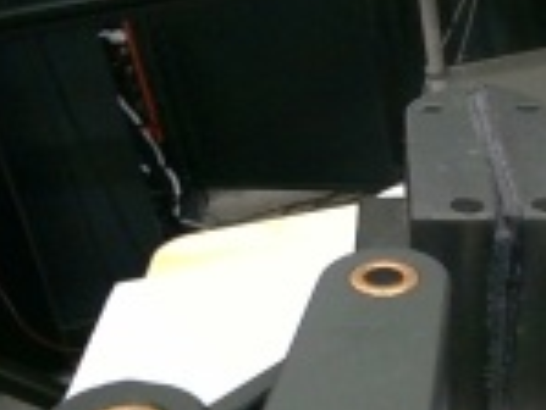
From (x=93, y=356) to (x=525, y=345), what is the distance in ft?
1.22

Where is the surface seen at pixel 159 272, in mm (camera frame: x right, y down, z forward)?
(-71, 44, 541)

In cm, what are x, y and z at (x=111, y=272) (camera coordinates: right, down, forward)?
(-29.8, 12.9, 160.4)

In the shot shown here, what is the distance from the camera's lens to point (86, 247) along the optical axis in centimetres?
156.0

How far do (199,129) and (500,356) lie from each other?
6.953 feet

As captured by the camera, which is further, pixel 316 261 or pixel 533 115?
pixel 316 261

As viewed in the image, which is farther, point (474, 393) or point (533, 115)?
point (533, 115)

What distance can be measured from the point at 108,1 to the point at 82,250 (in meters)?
0.56

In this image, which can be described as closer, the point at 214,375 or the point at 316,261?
the point at 214,375

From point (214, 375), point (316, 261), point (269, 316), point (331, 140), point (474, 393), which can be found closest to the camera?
point (474, 393)

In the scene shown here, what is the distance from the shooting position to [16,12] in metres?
1.16

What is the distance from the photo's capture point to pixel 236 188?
2.24 meters

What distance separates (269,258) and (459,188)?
0.40 m

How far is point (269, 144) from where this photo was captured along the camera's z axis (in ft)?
7.08

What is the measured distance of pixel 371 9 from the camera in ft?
6.34

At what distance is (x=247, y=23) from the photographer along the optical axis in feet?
6.67

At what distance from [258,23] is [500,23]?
0.64 m

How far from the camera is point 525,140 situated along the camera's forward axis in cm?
10.2

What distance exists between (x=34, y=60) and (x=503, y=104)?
1.41 m

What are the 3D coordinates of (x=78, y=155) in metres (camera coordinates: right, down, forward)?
(-0.342, -0.091, 1.526)

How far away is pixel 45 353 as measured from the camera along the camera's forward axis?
1.53m

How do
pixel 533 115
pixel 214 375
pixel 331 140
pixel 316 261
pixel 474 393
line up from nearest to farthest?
pixel 474 393, pixel 533 115, pixel 214 375, pixel 316 261, pixel 331 140

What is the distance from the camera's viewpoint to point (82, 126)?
4.988 ft
